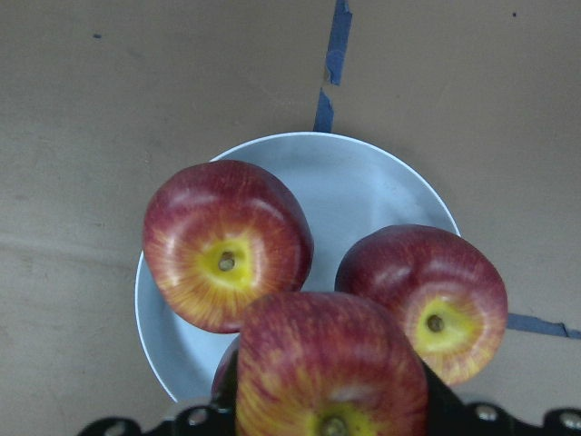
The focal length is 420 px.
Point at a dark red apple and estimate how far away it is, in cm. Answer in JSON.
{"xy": [329, 367], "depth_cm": 11.0}
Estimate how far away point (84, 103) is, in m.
0.23
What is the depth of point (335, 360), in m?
0.11
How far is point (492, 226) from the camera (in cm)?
24.6
